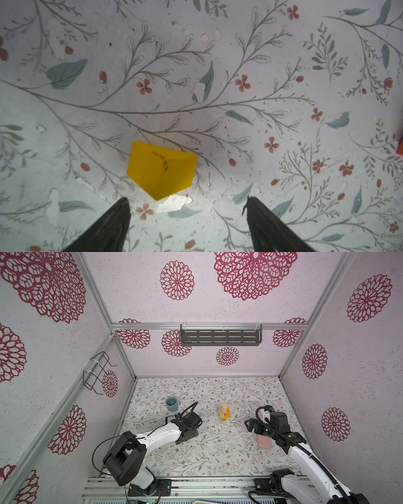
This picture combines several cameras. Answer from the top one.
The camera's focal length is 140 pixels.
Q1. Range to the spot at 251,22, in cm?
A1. I'd say 12.5 cm.

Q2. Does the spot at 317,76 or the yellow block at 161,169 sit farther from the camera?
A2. the spot at 317,76

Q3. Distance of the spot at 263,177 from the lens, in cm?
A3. The camera is 14.0 cm from the spot at 263,177.

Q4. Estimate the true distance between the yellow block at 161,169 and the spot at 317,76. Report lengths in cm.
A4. About 16.7 cm apart.

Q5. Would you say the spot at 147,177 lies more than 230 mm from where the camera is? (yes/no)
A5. No

